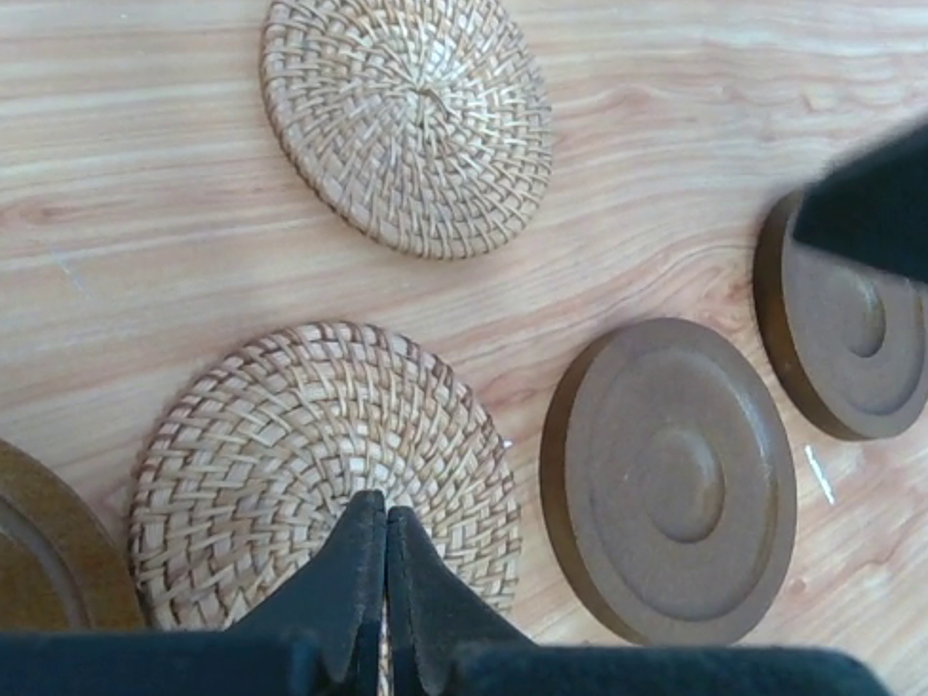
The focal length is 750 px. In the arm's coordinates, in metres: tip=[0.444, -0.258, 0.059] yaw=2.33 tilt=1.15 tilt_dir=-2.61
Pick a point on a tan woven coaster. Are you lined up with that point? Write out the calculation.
Tan woven coaster: pixel (404, 90)
Where the gripper would land if lowered straight down: (313, 530)
Gap right in the image ≈ 0.021 m
Gap up in the image ≈ 0.131 m
Image right, in the arm's axes = (cos(yaw), sin(yaw)) = (cos(2.33), sin(2.33)) = (-0.688, 0.725)
Image up, in the arm's axes = (-sin(yaw), cos(yaw)) = (-0.725, -0.688)
Move = gap right × image right + gap up × image up = 0.021 × (-0.688, 0.725) + 0.131 × (-0.725, -0.688) = (-0.109, -0.075) m
New position = tip + move = (0.444, -0.258) + (-0.109, -0.075) = (0.335, -0.333) m
Length of the move = √((-0.109)² + (-0.075)²) = 0.132 m
Lined up (within 0.02 m)? 0.132 ≥ 0.02, so no
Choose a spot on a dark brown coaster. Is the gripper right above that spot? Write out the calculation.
Dark brown coaster: pixel (847, 328)
Where the gripper would land if lowered straight down: (313, 530)
Gap right in the image ≈ 0.227 m
Gap up in the image ≈ 0.095 m
Image right, in the arm's axes = (cos(yaw), sin(yaw)) = (cos(2.33), sin(2.33)) = (-0.688, 0.725)
Image up, in the arm's axes = (-sin(yaw), cos(yaw)) = (-0.725, -0.688)
Move = gap right × image right + gap up × image up = 0.227 × (-0.688, 0.725) + 0.095 × (-0.725, -0.688) = (-0.225, 0.099) m
New position = tip + move = (0.444, -0.258) + (-0.225, 0.099) = (0.219, -0.159) m
Length of the move = √((-0.225)² + 0.099²) = 0.246 m
Lined up (within 0.02 m)? 0.246 ≥ 0.02, so no
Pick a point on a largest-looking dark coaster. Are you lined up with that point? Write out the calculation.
Largest-looking dark coaster: pixel (666, 451)
Where the gripper would land if lowered straight down: (313, 530)
Gap right in the image ≈ 0.120 m
Gap up in the image ≈ 0.032 m
Image right, in the arm's axes = (cos(yaw), sin(yaw)) = (cos(2.33), sin(2.33)) = (-0.688, 0.725)
Image up, in the arm's axes = (-sin(yaw), cos(yaw)) = (-0.725, -0.688)
Move = gap right × image right + gap up × image up = 0.120 × (-0.688, 0.725) + 0.032 × (-0.725, -0.688) = (-0.106, 0.065) m
New position = tip + move = (0.444, -0.258) + (-0.106, 0.065) = (0.338, -0.193) m
Length of the move = √((-0.106)² + 0.065²) = 0.124 m
Lined up (within 0.02 m)? 0.124 ≥ 0.02, so no
